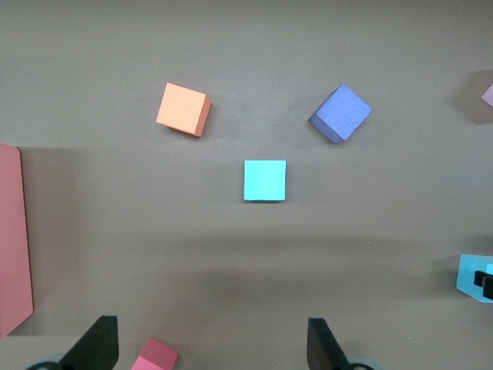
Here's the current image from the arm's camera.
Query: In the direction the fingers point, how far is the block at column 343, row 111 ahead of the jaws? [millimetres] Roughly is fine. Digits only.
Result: 314
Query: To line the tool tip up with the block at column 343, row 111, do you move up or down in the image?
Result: up
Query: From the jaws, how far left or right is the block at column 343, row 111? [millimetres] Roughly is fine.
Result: 167 right
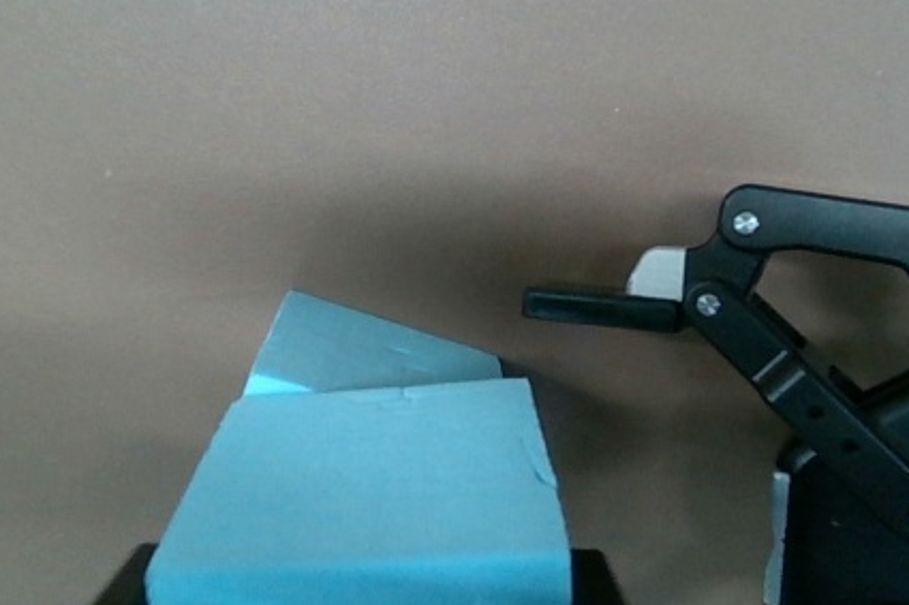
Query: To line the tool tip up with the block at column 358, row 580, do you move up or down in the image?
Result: up
